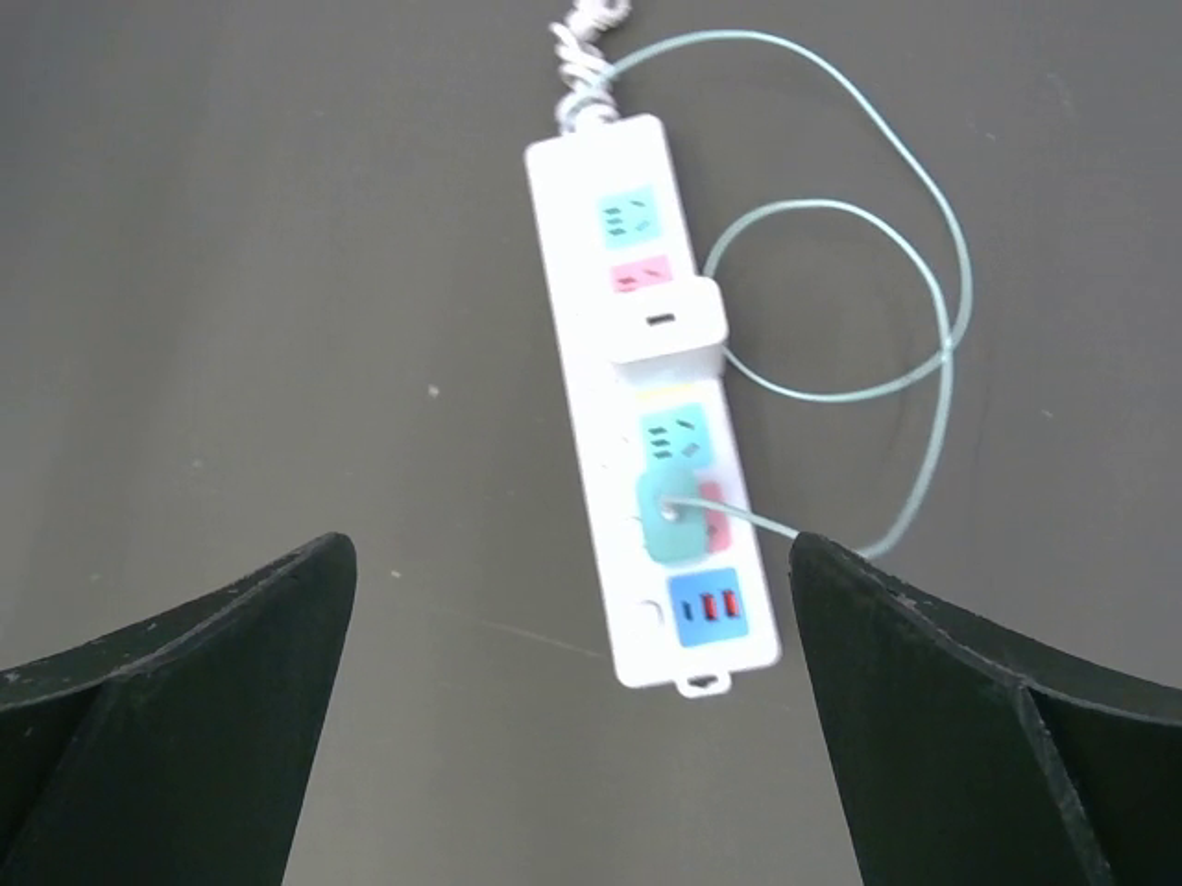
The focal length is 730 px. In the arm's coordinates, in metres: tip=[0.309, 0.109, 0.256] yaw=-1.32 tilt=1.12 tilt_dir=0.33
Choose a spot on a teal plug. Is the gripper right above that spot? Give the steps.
Teal plug: at (675, 530)
Going straight down, the gripper lands at: (647, 593)
Error right in the image ≈ 0.015 m
Error up in the image ≈ 0.024 m
Image right, in the arm's axes = (cos(yaw), sin(yaw)) = (cos(-1.32), sin(-1.32)) = (0.248, -0.969)
Image up, in the arm's axes = (-sin(yaw), cos(yaw)) = (0.969, 0.248)
Move = error right × image right + error up × image up = 0.015 × (0.248, -0.969) + 0.024 × (0.969, 0.248) = (0.027, -0.009) m
Target = tip + move = (0.309, 0.109) + (0.027, -0.009) = (0.336, 0.100) m
Distance to move = √(0.027² + (-0.009)²) = 0.028 m
Lined up (within 0.02 m)? 0.028 ≥ 0.02, so no
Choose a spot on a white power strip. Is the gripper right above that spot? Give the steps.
White power strip: at (638, 318)
Going straight down, the gripper lands at: (647, 593)
Error right in the image ≈ 0.002 m
Error up in the image ≈ 0.117 m
Image right, in the arm's axes = (cos(yaw), sin(yaw)) = (cos(-1.32), sin(-1.32)) = (0.248, -0.969)
Image up, in the arm's axes = (-sin(yaw), cos(yaw)) = (0.969, 0.248)
Move = error right × image right + error up × image up = 0.002 × (0.248, -0.969) + 0.117 × (0.969, 0.248) = (0.114, 0.027) m
Target = tip + move = (0.309, 0.109) + (0.114, 0.027) = (0.423, 0.136) m
Distance to move = √(0.114² + 0.027²) = 0.117 m
Lined up (within 0.02 m)? 0.117 ≥ 0.02, so no
